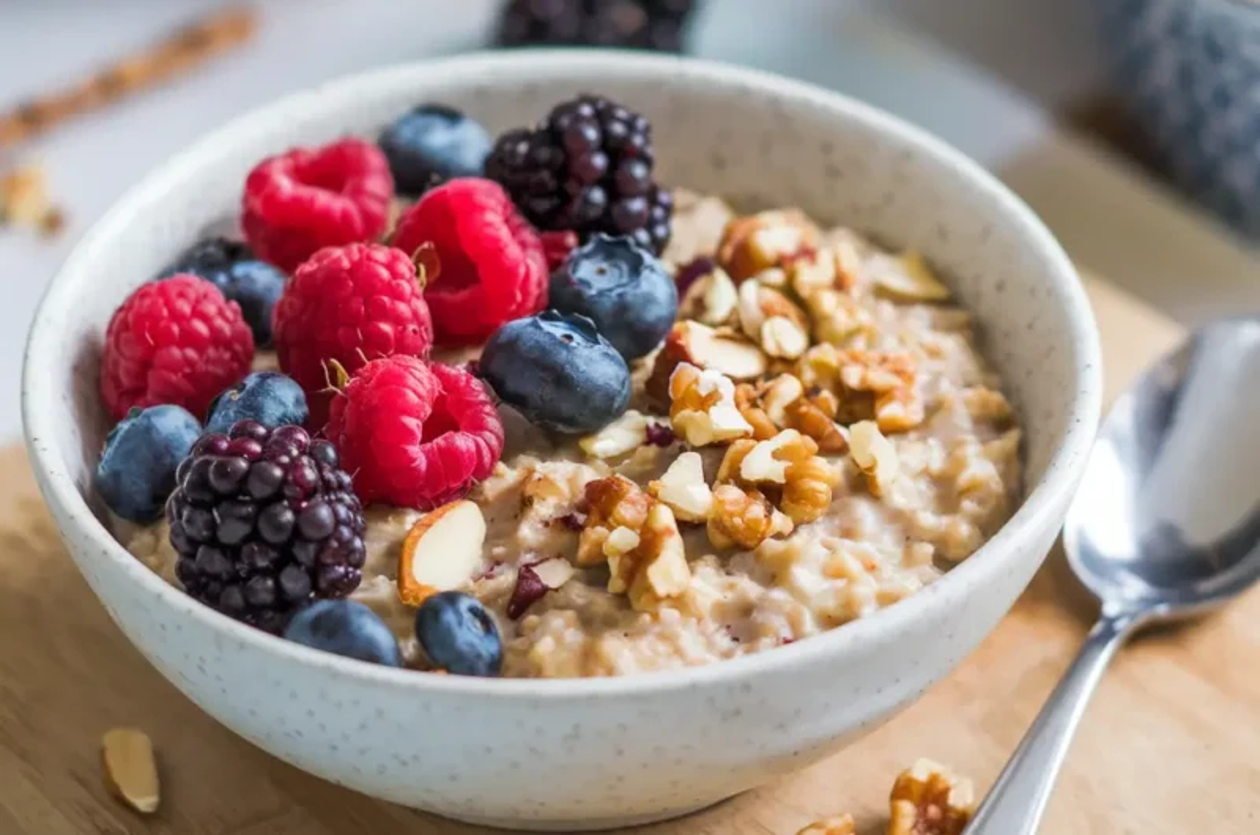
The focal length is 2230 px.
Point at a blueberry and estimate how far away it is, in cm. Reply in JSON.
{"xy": [558, 372], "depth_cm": 28.8}
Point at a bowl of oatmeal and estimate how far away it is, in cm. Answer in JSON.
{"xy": [559, 430], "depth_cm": 29.4}
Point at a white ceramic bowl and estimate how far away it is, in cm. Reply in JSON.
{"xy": [629, 714], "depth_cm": 25.4}
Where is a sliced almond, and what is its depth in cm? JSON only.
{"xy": [704, 356], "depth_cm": 30.8}
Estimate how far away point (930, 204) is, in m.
0.339
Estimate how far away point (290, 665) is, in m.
0.255
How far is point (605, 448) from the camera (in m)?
0.294
